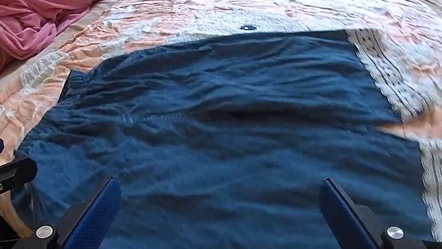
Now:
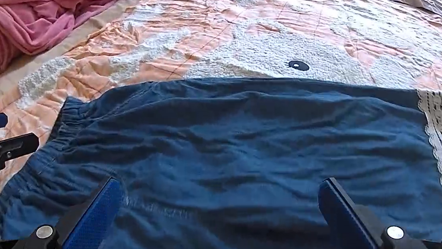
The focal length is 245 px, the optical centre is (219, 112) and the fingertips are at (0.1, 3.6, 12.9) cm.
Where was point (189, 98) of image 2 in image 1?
[168, 53]
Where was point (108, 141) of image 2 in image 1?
[112, 87]
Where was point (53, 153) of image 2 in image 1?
[66, 107]
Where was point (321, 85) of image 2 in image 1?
[265, 34]
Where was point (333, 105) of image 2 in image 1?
[274, 43]
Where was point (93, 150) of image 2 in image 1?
[100, 96]
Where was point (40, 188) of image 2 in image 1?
[59, 129]
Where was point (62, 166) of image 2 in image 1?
[76, 111]
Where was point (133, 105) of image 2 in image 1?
[126, 64]
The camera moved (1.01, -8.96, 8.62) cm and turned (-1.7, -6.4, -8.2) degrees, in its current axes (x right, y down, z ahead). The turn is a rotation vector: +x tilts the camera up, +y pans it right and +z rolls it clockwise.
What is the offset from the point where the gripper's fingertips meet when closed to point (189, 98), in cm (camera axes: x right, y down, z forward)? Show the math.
Match in image 1: (168, 53)
Lens distortion: too large to triangulate
Estimated depth ≈ 26.3 cm
Right of the camera = (x - centre x) × depth / focal length = (189 - 219) × 26.3 / 245 = -3.2 cm
Down from the camera = (y - centre y) × depth / focal length = (98 - 112) × 26.3 / 245 = -1.5 cm
From the fingertips = (right, down, depth) - fingertips = (-3.2, -1.5, 26.3) - (0.1, 3.6, 12.9) = (-3.3, -5.1, 13.4) cm
Would the fingertips close on that exact spot? no
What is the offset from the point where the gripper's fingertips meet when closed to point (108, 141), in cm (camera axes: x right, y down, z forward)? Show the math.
Match in image 1: (112, 87)
Lens distortion: too large to triangulate
Estimated depth ≈ 23.3 cm
Right of the camera ≈ -11.5 cm
Down from the camera ≈ 3.0 cm
From the fingertips = (right, down, depth) - fingertips = (-11.5, 3.0, 23.3) - (0.1, 3.6, 12.9) = (-11.6, -0.6, 10.4) cm
Would the fingertips close on that exact spot? no
